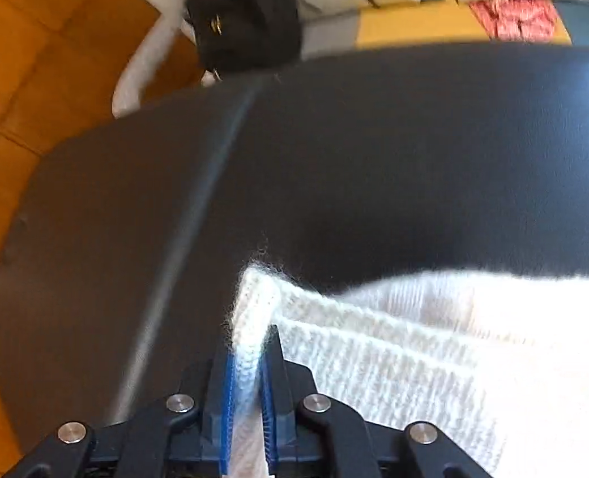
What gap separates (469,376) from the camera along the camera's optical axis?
0.12 m

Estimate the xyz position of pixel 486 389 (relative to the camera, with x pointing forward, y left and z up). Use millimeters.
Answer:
(117, -79, -59)

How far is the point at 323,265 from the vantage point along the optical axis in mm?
208

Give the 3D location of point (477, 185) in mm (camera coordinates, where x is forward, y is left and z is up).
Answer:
(174, -102, 29)

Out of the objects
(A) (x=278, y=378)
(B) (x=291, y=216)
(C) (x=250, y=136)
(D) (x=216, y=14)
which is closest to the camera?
(A) (x=278, y=378)

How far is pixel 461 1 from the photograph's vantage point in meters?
0.46

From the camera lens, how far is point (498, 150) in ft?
0.57

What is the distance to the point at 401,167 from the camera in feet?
0.67

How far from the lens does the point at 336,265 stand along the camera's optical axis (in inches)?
8.02

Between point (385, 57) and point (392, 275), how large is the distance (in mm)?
177

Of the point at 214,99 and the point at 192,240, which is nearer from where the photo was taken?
the point at 192,240

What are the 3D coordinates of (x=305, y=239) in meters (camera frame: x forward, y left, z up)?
(0.223, -0.007, 0.000)

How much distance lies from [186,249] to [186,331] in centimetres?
7.1

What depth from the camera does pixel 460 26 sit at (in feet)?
1.50

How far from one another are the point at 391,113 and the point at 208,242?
0.17 meters

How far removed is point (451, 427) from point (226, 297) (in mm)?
169

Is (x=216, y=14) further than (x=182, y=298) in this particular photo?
Yes

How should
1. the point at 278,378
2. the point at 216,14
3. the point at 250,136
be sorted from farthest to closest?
1. the point at 216,14
2. the point at 250,136
3. the point at 278,378

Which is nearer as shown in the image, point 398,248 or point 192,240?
point 398,248

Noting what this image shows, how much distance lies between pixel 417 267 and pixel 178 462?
150 mm

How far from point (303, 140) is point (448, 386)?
19.8 cm

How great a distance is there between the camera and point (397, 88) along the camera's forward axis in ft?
0.75

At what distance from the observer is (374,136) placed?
0.23 meters
